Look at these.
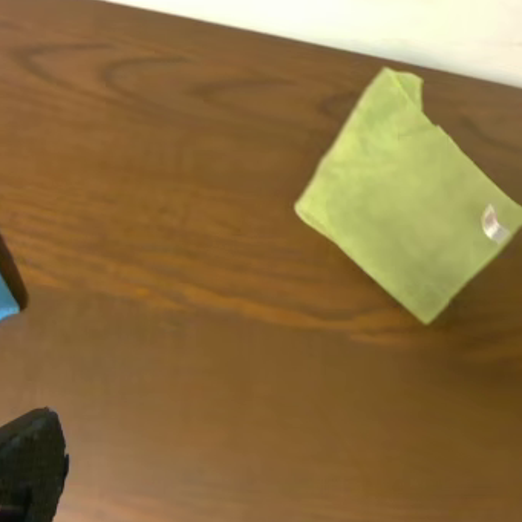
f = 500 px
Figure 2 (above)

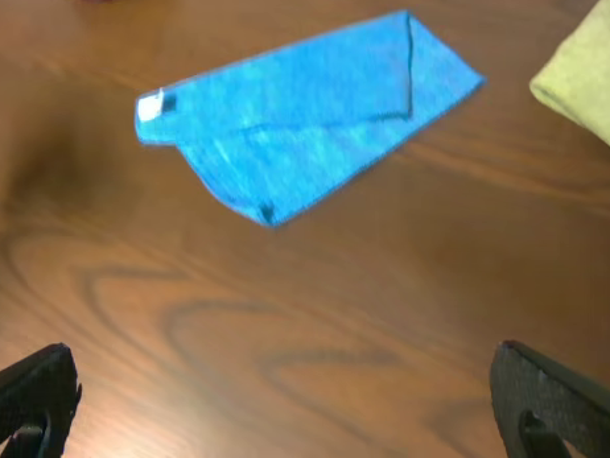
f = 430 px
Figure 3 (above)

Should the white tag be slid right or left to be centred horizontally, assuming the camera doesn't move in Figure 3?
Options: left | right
right
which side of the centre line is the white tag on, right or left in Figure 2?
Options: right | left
right
